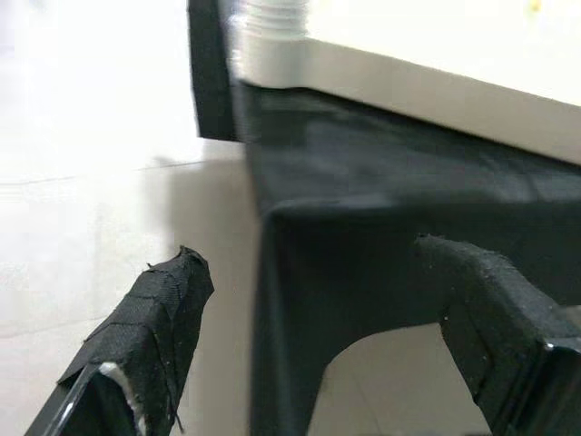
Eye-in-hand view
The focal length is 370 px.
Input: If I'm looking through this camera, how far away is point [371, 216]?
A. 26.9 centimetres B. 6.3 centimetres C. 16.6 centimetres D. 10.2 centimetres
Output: C
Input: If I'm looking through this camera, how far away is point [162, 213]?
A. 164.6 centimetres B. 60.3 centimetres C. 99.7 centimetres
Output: C
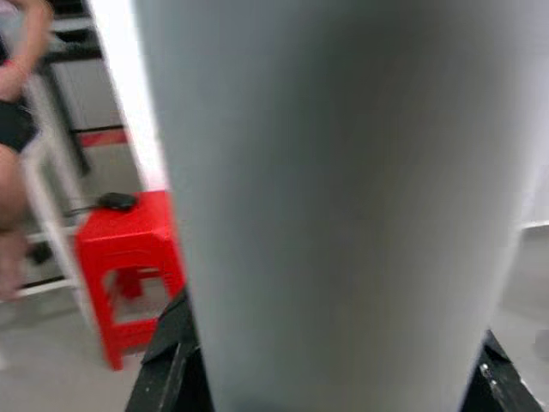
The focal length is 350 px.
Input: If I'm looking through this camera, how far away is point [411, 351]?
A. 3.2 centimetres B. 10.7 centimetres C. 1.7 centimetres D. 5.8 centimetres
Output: D
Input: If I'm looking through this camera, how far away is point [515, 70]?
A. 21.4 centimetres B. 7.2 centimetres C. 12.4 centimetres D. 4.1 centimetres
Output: D
